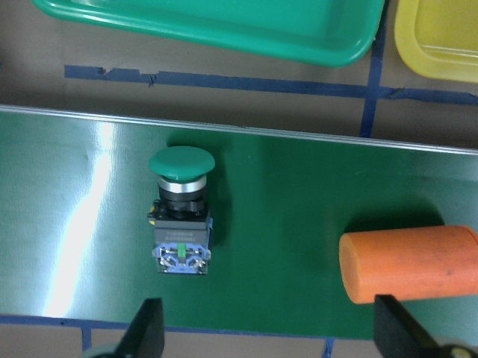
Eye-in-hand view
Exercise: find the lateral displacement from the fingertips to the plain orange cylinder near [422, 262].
Right by 100 mm
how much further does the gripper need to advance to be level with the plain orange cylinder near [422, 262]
55 mm
